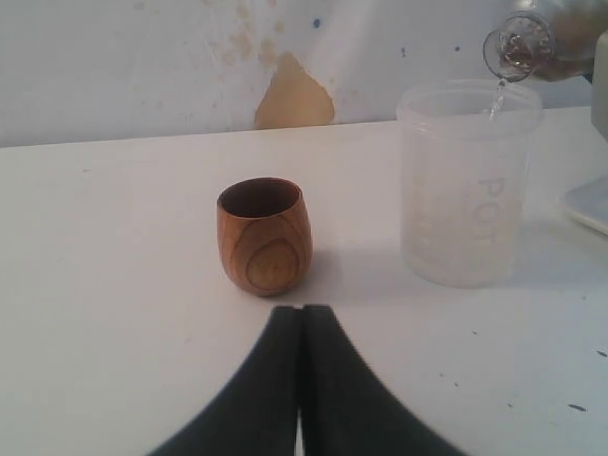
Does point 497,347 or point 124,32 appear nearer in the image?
point 497,347

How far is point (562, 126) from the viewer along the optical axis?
66.4 centimetres

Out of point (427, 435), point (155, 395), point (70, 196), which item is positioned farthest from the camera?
point (70, 196)

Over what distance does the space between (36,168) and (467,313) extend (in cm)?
53.7

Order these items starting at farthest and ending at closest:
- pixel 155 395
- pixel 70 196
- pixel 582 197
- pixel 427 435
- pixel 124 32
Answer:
1. pixel 124 32
2. pixel 70 196
3. pixel 582 197
4. pixel 155 395
5. pixel 427 435

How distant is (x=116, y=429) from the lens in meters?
0.319

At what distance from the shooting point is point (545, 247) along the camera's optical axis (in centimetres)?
44.8

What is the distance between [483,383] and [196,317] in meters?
0.204

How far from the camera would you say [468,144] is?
1.132 ft

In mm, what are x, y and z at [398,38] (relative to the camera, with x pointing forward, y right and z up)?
(673, 123, 248)

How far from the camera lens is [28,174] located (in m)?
0.629

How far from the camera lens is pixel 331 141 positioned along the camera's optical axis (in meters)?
0.669

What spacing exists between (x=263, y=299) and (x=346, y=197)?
175mm

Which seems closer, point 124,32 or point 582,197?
point 582,197

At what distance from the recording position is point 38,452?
12.14 inches

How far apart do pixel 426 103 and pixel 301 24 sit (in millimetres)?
328

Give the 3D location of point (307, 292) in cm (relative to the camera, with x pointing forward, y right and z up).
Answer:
(41.5, 0.2, -5.1)

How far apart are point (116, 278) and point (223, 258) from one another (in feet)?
0.352

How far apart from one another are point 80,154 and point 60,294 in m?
0.298

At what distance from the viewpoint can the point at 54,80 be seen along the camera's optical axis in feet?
2.235

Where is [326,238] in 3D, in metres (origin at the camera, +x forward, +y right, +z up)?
(0.479, 0.020, -0.010)

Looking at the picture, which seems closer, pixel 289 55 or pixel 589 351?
pixel 589 351

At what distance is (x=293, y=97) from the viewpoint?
0.709m
